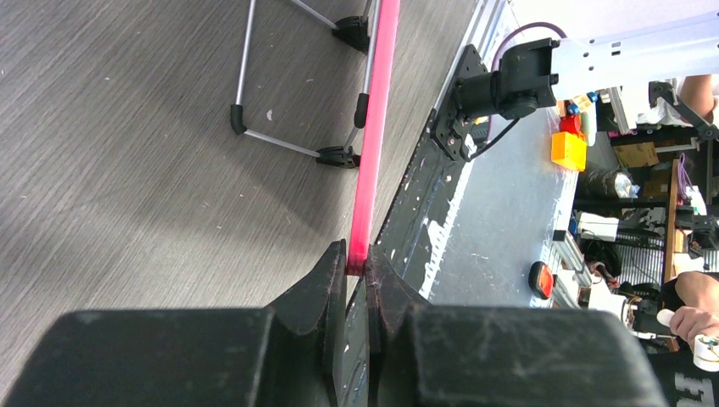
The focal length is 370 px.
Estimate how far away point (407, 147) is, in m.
0.49
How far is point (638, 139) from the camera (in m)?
4.26
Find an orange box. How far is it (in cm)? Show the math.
Pixel: (567, 144)
Edges: (568, 168), (570, 133)
Size in the image = √((570 − 568)² + (168 − 133)²) = 35 px
Real size ≈ 8.4 cm
Depth = focal length × real size ÷ size in the image = 370 × 8.4 ÷ 35 = 88.8 cm
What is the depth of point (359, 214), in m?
0.13
